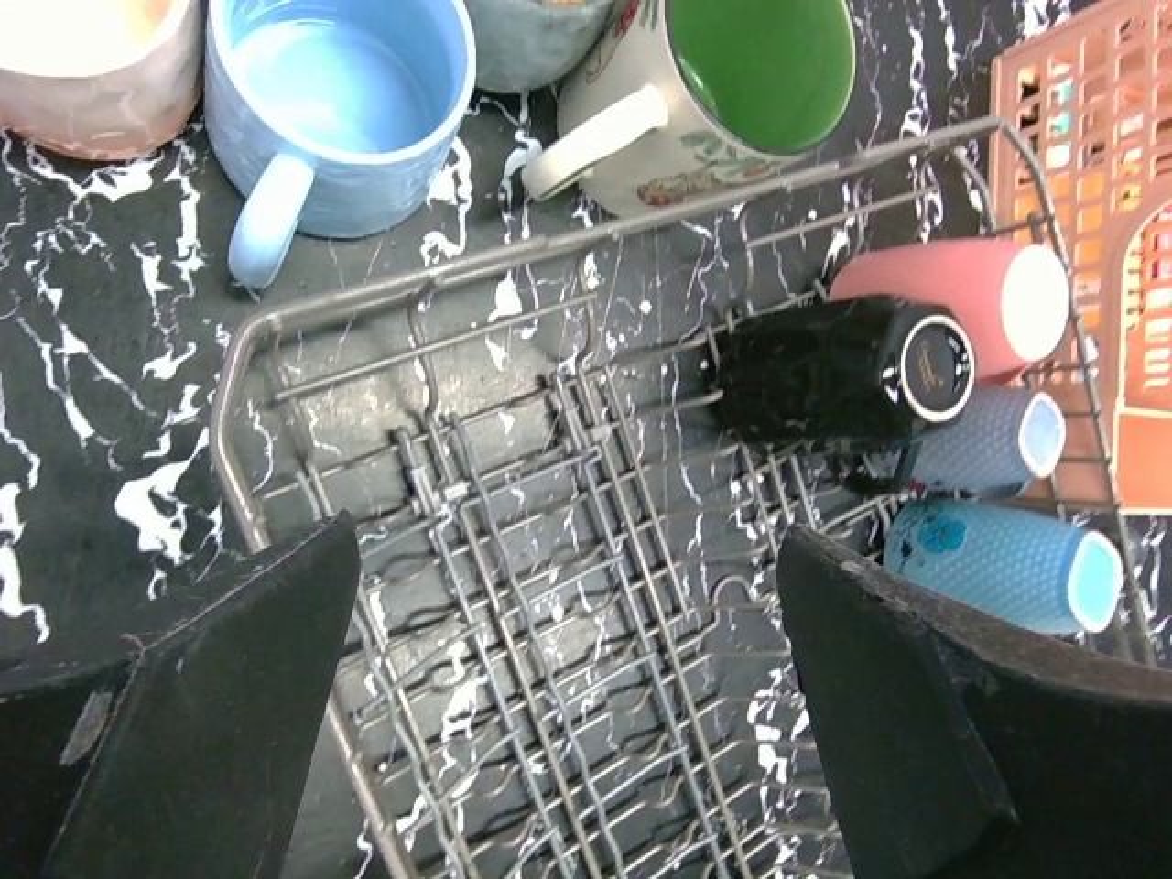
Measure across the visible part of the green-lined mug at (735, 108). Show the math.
Physical size ≈ 13.7 cm
Edge pixels: (559, 108), (845, 108)
Size in the image = 845 − 559 = 286 px
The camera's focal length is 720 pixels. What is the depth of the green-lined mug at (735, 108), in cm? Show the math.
Distance = focal length × physical size / size in the image = 720 × 13.7 / 286 = 34.5 cm
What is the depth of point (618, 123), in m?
0.284
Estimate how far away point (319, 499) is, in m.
0.327
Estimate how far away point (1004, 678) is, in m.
0.069
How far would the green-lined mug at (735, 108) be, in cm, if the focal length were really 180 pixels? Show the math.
Distance = focal length × physical size / size in the image = 180 × 13.7 / 286 = 8.6 cm
